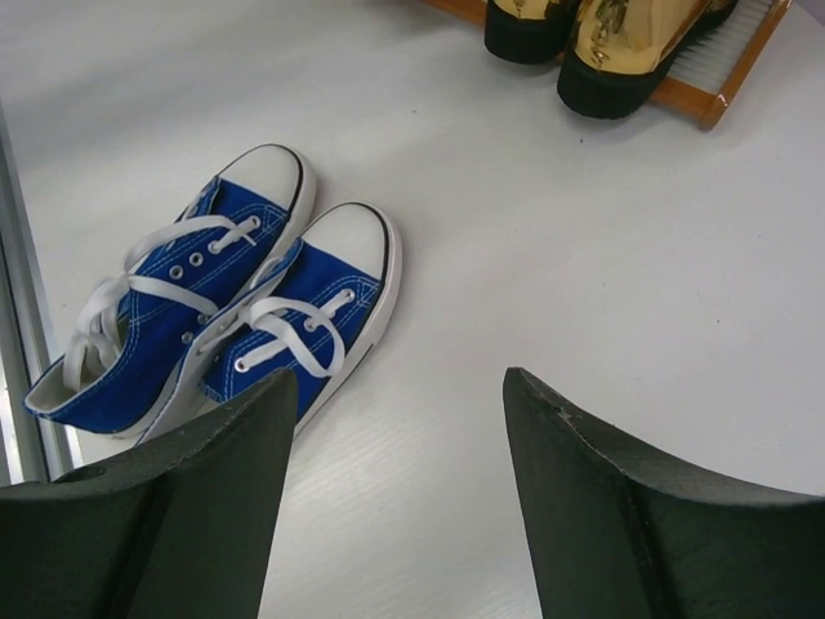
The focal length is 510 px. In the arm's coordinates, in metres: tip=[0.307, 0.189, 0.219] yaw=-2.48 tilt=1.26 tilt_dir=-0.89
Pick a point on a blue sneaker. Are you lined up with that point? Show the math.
Blue sneaker: pixel (112, 383)
Spot straight below the gripper: (418, 459)
Error right in the image ≈ -0.187 m
Error up in the image ≈ 0.039 m
Image right, in the arm's axes = (cos(yaw), sin(yaw)) = (cos(-2.48), sin(-2.48)) = (-0.789, -0.614)
Image up, in the arm's axes = (-sin(yaw), cos(yaw)) = (0.614, -0.789)
Move = error right * image right + error up * image up = -0.187 * (-0.789, -0.614) + 0.039 * (0.614, -0.789) = (0.171, 0.084) m
New position = tip + move = (0.307, 0.189) + (0.171, 0.084) = (0.478, 0.273) m
Length of the move = sqrt(0.171^2 + 0.084^2) = 0.191 m
Lined up (within 0.02 m)? 0.191 >= 0.02, so no
